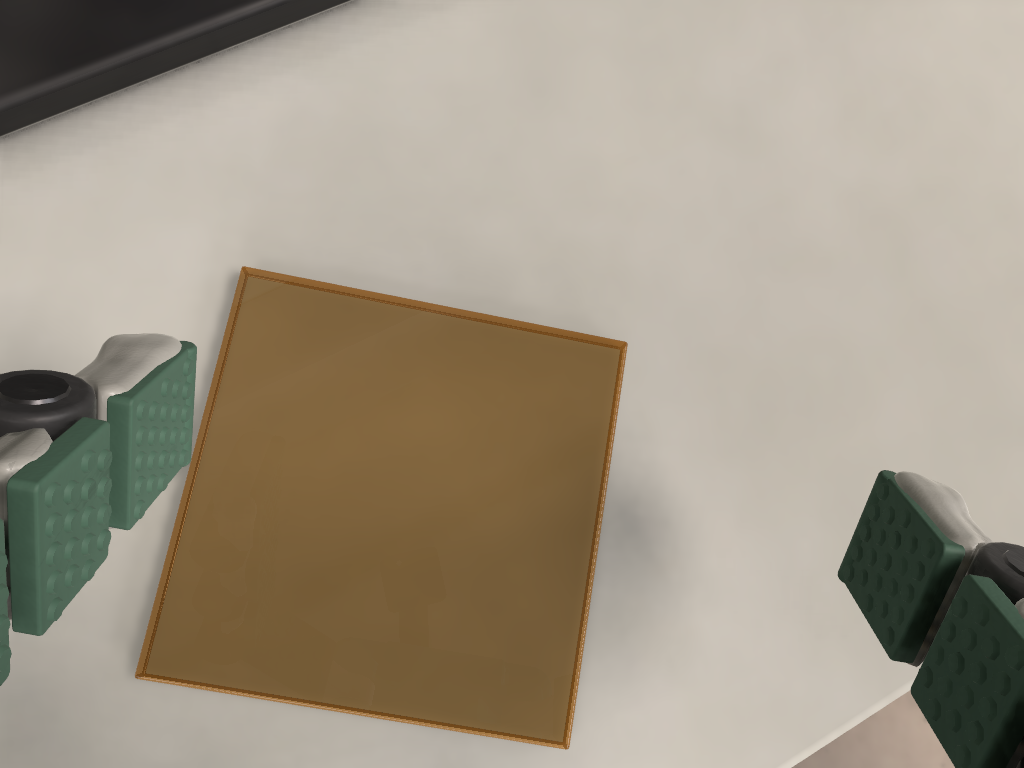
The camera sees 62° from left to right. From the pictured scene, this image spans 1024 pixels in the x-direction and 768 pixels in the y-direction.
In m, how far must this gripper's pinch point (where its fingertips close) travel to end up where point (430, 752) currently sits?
0.075

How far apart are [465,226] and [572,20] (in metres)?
0.065

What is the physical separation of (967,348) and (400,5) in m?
0.168

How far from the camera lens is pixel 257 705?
7.09 inches

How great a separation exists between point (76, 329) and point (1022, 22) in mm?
260

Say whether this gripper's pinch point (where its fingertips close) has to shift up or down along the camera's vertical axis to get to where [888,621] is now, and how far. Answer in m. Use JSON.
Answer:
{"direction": "down", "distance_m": 0.024}

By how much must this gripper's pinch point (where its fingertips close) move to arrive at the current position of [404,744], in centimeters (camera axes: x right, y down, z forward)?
(-2.6, 6.2, 3.2)

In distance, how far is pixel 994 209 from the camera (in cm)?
22.5

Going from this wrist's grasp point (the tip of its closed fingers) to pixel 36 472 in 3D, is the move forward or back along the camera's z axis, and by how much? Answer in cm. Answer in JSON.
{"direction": "back", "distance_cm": 5.0}

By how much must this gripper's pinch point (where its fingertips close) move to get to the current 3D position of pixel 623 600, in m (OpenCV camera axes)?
(0.021, 0.035, 0.044)

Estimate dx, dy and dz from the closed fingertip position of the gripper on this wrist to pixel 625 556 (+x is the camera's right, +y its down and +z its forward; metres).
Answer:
(0.022, 0.025, 0.046)

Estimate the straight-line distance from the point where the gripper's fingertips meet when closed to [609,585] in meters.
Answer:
0.057

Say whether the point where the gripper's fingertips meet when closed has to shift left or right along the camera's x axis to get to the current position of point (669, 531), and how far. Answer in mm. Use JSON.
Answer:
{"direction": "right", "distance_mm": 32}

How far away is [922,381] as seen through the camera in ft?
0.697

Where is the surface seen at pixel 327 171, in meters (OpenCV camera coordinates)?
(-0.045, -0.051, 0.208)

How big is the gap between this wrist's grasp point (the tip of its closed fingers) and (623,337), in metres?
0.067

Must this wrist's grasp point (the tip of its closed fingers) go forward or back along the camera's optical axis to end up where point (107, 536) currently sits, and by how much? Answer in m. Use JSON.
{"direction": "back", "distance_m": 0.031}

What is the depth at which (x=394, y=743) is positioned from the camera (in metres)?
0.181

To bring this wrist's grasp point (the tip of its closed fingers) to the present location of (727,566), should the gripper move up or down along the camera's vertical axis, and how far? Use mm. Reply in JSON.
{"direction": "down", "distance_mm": 28}

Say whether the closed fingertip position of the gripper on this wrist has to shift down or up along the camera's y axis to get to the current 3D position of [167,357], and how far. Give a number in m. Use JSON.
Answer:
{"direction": "up", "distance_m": 0.018}
